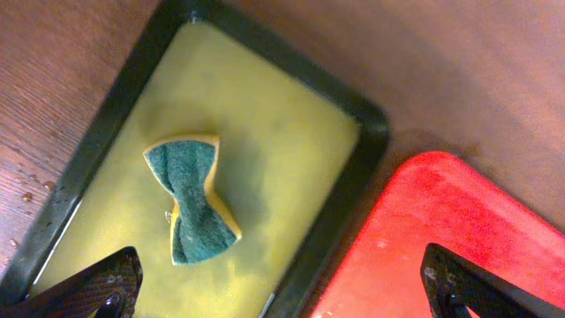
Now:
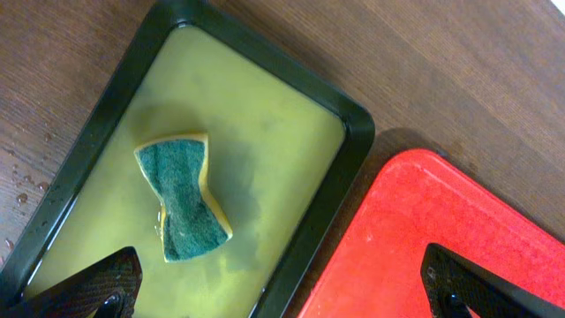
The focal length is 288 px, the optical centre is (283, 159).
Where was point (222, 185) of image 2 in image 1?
[231, 186]
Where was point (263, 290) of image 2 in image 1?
[272, 295]
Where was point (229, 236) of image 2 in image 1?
[237, 238]
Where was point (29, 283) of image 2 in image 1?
[35, 283]
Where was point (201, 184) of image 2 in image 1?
[207, 187]
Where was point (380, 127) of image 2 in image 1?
[396, 128]
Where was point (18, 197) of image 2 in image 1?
[24, 196]
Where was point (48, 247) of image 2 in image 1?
[54, 247]
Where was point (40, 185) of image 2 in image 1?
[45, 185]
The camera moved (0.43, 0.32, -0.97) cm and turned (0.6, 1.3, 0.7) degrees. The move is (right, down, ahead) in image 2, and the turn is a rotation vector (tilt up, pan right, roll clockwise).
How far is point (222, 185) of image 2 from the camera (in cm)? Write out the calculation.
In image 1: (231, 186)
Lens distortion: small
Without the rotation = (231, 186) rotated by (-0.6, -1.3, -0.7) degrees = (225, 190)
Shift in y = 190 - 185 = 5 px, too small to triangulate
Estimated depth ≈ 24.5 cm
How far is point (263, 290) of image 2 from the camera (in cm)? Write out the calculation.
In image 1: (272, 295)
Lens distortion: small
Without the rotation = (272, 295) rotated by (-0.6, -1.3, -0.7) degrees = (267, 299)
Shift in y = 299 - 290 = 9 px, too small to triangulate
Estimated depth ≈ 26.1 cm
